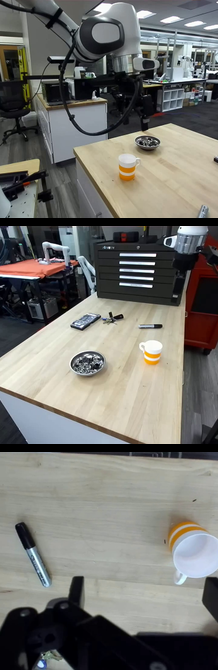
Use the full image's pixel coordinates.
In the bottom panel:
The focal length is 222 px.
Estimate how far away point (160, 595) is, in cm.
46.5
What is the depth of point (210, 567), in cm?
34.5
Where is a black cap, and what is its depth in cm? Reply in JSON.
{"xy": [25, 536], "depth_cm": 42.0}
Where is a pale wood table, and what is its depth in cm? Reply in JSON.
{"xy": [104, 512], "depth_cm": 40.5}
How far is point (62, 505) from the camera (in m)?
0.408
